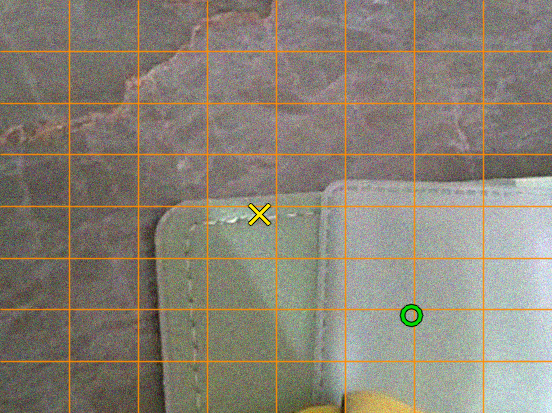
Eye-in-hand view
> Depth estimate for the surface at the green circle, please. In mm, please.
99 mm
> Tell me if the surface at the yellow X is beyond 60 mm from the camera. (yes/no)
yes
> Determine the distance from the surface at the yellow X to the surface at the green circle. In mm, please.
27 mm
